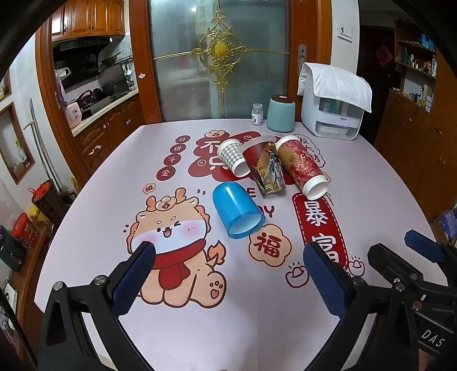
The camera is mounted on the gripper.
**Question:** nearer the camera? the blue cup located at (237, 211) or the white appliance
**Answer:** The blue cup

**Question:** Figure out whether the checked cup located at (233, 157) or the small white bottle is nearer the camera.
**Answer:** The checked cup

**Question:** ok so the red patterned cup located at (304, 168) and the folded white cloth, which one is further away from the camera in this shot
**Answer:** The folded white cloth

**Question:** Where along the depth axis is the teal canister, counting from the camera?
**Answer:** 0.584 meters

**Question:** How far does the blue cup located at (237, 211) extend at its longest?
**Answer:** 0.112 meters

